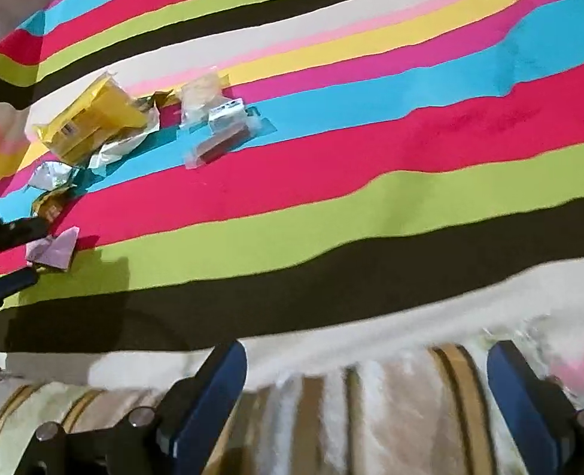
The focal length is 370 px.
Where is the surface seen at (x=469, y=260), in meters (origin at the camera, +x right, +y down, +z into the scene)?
(0.093, 0.012, 0.178)

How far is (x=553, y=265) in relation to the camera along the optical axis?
0.506ft

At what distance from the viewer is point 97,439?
0.072 metres

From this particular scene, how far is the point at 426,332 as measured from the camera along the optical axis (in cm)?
16.3

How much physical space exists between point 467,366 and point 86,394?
182 millimetres

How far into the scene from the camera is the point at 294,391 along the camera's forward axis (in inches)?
4.85

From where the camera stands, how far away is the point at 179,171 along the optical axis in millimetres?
288

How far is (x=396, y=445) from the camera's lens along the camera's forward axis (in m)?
0.095

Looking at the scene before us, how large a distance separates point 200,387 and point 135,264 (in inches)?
7.01

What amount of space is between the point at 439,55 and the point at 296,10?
212 mm

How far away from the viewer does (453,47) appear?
10.92 inches

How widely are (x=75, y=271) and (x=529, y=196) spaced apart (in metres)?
0.335

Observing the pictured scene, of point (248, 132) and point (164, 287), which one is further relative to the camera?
point (248, 132)

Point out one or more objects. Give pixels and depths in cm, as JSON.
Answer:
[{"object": "pink packet", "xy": [53, 250], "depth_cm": 26.9}, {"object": "striped beige cover", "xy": [362, 472], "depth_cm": 9.1}, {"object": "yellow packet", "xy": [86, 124], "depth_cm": 28.7}, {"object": "red bar", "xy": [221, 139], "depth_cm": 27.7}]

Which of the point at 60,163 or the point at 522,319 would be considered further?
the point at 60,163

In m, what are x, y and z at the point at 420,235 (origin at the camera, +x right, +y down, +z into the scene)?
(0.071, -0.002, 0.195)

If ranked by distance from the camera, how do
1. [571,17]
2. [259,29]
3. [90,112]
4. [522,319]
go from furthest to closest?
[259,29]
[90,112]
[571,17]
[522,319]

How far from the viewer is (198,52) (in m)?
0.407
